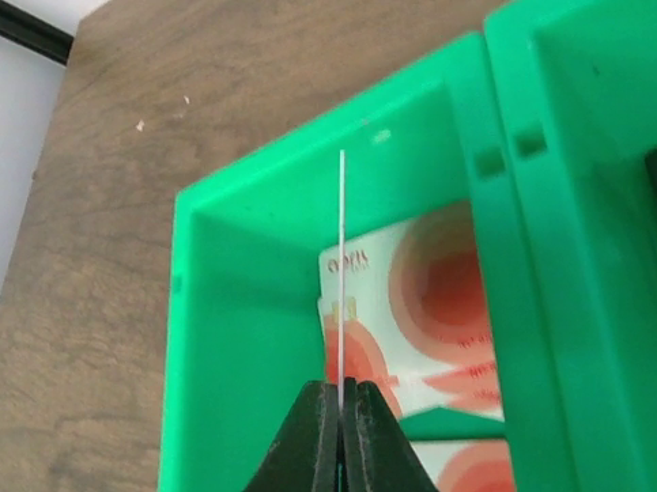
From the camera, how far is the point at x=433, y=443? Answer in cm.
18
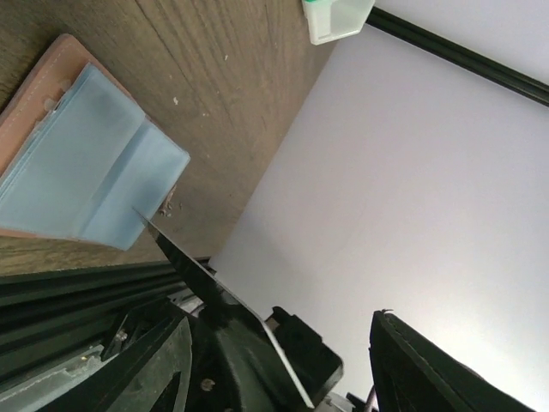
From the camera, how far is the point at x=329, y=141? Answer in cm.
80
